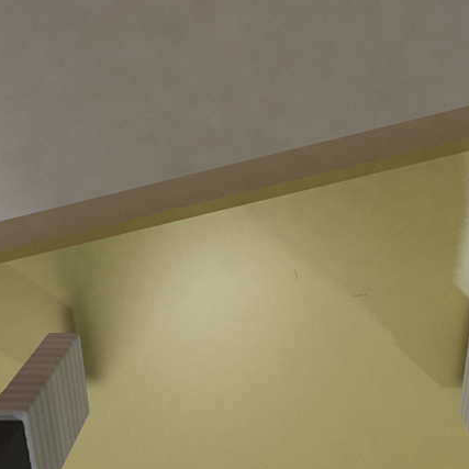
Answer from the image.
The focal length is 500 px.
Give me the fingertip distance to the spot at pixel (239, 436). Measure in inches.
About 1.0 inches.
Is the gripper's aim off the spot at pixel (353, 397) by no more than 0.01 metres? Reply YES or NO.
NO
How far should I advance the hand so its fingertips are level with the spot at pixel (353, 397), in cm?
0.5 centimetres from the fingertips.
